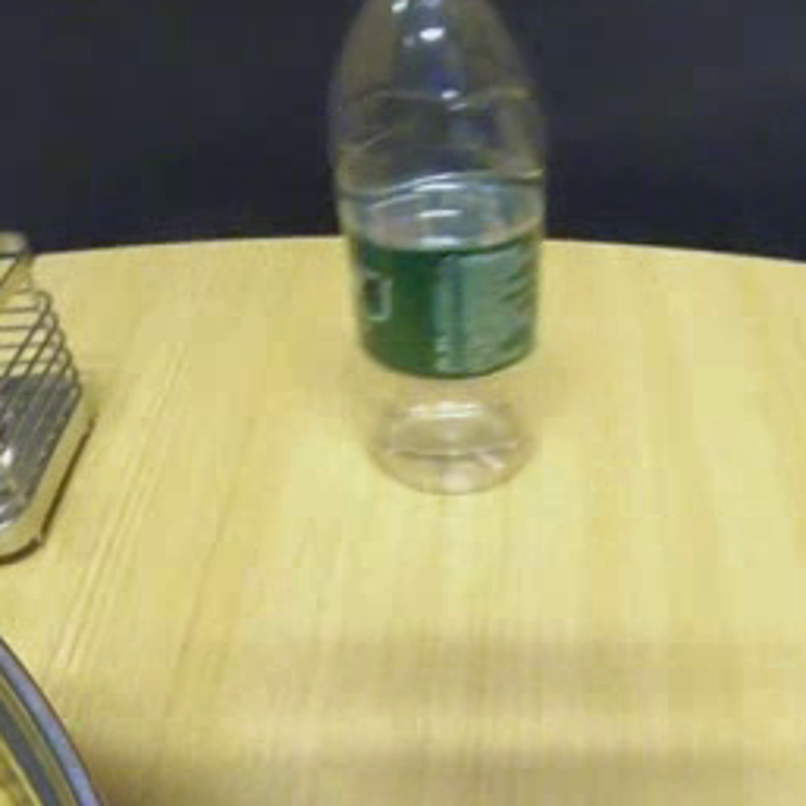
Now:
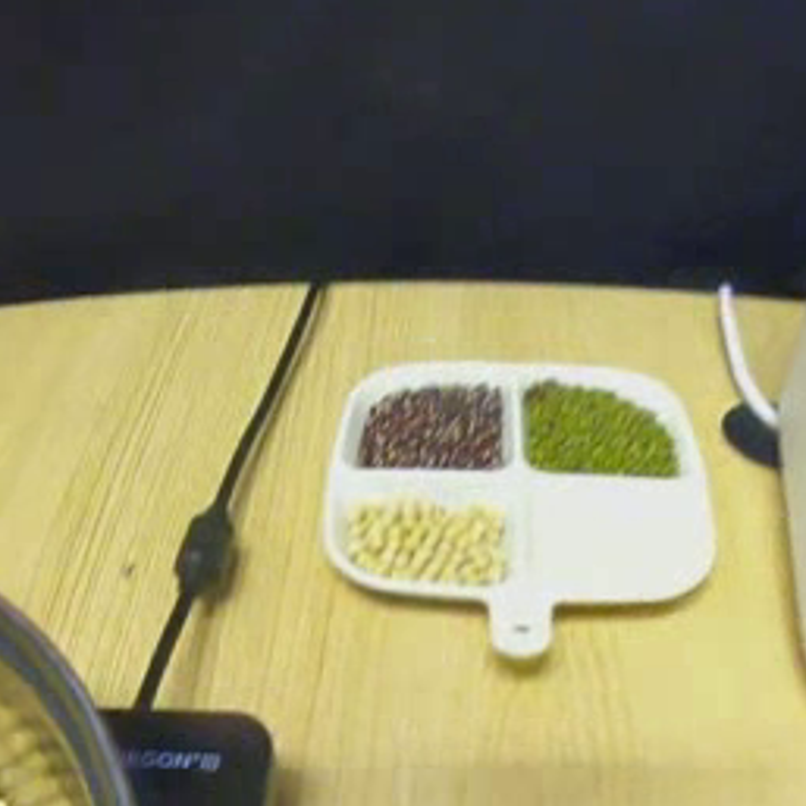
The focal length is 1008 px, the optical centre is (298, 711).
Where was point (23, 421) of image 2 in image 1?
[660, 408]
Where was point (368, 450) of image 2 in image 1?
out of view
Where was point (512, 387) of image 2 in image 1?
out of view
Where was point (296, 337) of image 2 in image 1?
out of view
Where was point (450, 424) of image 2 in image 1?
out of view
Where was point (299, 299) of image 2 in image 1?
out of view
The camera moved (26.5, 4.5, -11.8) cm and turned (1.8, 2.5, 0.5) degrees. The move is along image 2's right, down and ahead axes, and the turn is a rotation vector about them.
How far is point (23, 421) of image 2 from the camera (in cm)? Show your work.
Same point in image 1: (660, 408)
Lens distortion: too large to triangulate
Estimated depth ≈ 48.3 cm
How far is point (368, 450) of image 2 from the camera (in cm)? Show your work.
Same point in image 1: out of view, so can't triangulate
Estimated depth ≈ 40.8 cm
